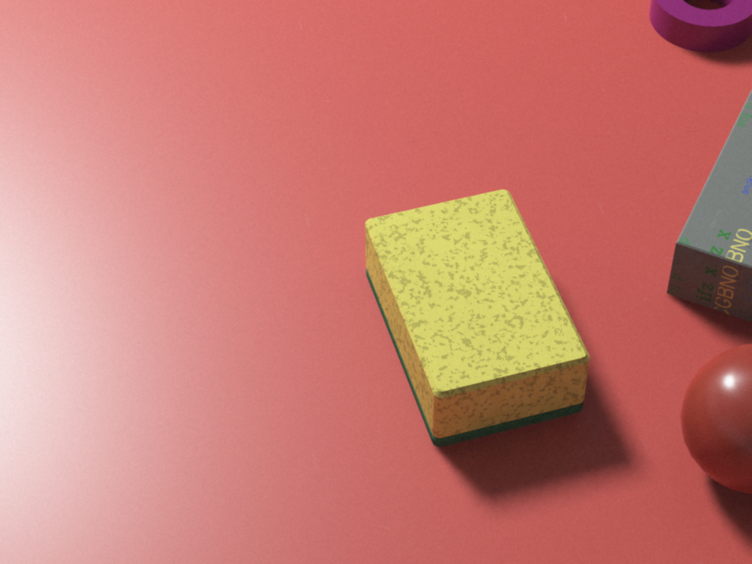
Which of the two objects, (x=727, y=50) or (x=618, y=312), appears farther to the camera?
(x=727, y=50)

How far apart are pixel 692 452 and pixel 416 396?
0.130 metres

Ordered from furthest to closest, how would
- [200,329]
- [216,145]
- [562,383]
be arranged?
[216,145]
[200,329]
[562,383]

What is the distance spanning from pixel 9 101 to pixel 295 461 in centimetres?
29.2

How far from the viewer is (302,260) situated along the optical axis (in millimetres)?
866

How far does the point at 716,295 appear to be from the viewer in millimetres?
835

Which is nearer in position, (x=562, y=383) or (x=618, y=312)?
(x=562, y=383)

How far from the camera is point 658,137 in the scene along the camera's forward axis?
3.028 feet

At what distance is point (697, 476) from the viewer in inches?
30.65

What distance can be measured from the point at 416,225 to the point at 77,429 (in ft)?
0.612

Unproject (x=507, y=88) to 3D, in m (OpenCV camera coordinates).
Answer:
(0.072, -0.107, 0.949)

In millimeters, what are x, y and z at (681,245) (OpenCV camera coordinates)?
(146, -17, 821)

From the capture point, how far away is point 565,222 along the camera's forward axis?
0.883 m

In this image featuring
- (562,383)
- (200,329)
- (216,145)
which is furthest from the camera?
(216,145)

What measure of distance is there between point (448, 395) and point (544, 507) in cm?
6.7

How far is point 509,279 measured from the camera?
31.64 inches

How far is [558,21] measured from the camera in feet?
3.235

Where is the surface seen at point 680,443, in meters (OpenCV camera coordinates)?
(0.140, 0.074, 0.791)

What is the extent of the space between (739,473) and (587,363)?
8.4 cm

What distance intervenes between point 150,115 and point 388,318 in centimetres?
20.1

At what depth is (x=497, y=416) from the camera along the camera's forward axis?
30.85 inches

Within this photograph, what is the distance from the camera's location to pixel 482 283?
0.802 metres
